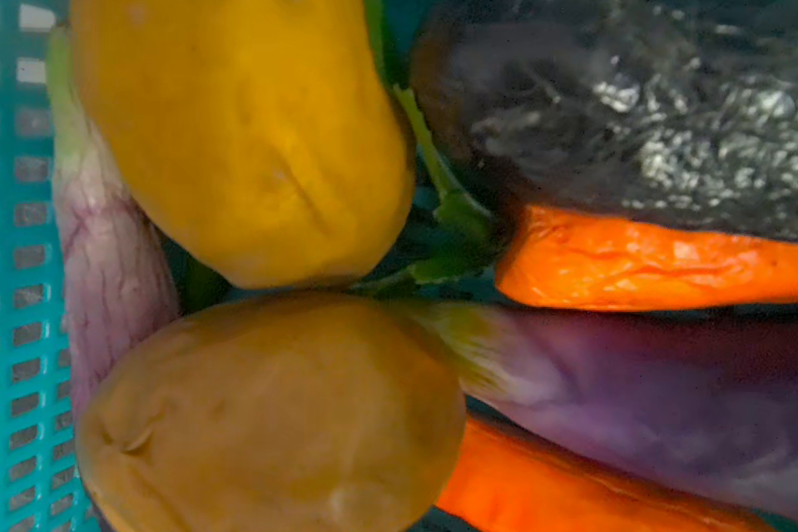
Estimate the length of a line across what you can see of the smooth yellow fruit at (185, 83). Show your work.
Physical size ≈ 5.3 cm
Endpoints: (89, 113), (364, 30)
Size in the image = √((364 − 89)² + (113 − 30)²) = 287 px
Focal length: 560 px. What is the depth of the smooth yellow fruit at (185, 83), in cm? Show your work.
Distance from the camera = focal length × physical size / size in the image = 560 × 5.3 / 287 = 10.3 cm
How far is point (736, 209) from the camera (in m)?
0.089
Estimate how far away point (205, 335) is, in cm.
11.1
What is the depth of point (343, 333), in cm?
10.1
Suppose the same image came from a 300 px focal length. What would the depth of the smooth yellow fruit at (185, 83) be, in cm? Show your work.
Distance from the camera = focal length × physical size / size in the image = 300 × 5.3 / 287 = 5.5 cm
